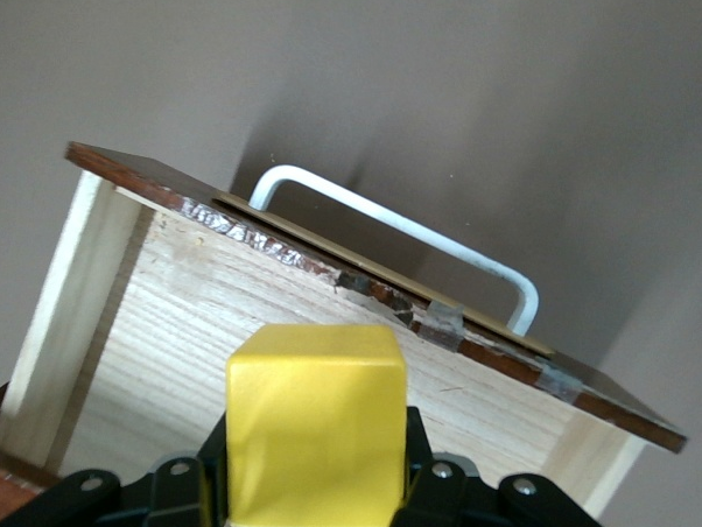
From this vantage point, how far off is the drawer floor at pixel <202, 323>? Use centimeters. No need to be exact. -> roughly 29 cm
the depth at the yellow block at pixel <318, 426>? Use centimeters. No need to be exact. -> roughly 12 cm
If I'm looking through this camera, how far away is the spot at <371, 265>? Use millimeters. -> roughly 249 mm
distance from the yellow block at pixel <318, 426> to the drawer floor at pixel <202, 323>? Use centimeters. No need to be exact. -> roughly 19 cm
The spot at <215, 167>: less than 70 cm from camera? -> yep
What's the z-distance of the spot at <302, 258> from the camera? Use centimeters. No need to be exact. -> roughly 21 cm
